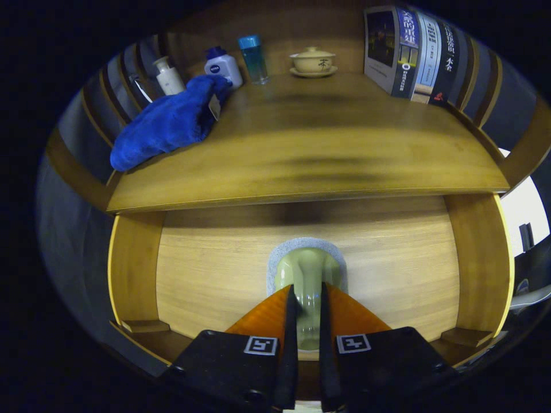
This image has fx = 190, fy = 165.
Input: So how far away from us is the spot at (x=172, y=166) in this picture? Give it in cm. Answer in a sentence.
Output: The spot at (x=172, y=166) has a depth from the camera of 21 cm.
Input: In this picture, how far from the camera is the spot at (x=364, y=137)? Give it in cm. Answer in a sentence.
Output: From the viewpoint of this photo, the spot at (x=364, y=137) is 16 cm away.
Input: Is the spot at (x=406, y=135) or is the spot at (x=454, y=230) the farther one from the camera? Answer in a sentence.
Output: Between the spot at (x=406, y=135) and the spot at (x=454, y=230), the object deeper in the scene is the spot at (x=454, y=230).
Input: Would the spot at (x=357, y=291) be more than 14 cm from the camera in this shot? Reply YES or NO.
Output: YES
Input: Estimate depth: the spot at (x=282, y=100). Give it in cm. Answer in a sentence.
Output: The distance between the lens and the spot at (x=282, y=100) is 23 cm.
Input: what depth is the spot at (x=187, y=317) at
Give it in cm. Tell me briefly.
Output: The spot at (x=187, y=317) sits 22 cm from the camera.
